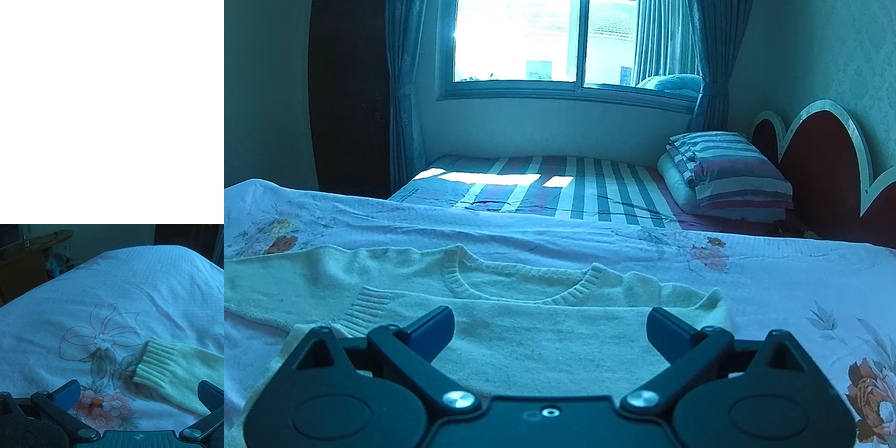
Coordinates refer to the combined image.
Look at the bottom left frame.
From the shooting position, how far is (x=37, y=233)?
4.617ft

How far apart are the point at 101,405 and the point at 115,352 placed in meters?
0.065

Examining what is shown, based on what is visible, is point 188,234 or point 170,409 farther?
point 188,234

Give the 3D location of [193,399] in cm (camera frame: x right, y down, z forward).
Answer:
(8.2, 6.5, 16.2)

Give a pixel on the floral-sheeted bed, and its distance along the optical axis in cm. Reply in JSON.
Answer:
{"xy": [139, 288], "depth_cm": 28.7}

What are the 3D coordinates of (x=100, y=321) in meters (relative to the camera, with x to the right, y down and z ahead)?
(-0.015, -0.018, 0.234)

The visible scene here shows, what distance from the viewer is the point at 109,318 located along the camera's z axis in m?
0.239

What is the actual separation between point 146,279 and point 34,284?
4.070 ft

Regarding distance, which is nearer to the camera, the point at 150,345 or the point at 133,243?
the point at 150,345

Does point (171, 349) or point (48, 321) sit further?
point (48, 321)

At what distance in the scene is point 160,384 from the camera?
0.177m

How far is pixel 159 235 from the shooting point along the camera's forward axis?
1.994 m

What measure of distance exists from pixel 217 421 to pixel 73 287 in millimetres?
274

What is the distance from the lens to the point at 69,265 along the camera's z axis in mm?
1561

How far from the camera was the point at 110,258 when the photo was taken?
0.347 meters

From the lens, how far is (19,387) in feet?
0.561

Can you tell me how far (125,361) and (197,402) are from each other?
91mm

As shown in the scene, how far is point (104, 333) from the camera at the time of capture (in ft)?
0.733
